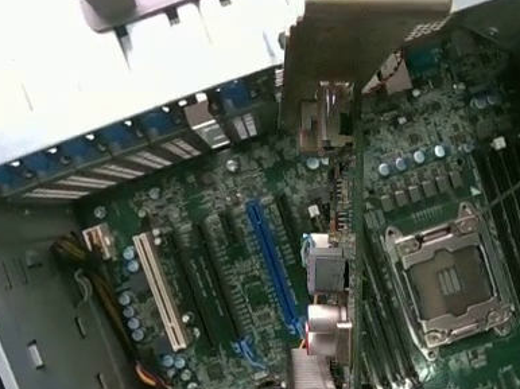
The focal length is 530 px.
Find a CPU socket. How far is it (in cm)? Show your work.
Pixel: (450, 290)
Endpoints: (432, 229), (466, 335)
Size in the image = √((466 − 432)² + (335 − 229)²) = 111 px
Real size ≈ 8.1 cm
Distance = focal length × real size / size in the image = 530 × 8.1 / 111 = 38.7 cm
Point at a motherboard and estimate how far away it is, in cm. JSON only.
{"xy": [474, 308], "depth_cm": 38.2}
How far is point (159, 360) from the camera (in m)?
0.384
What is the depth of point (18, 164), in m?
0.268
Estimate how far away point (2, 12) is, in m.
0.388
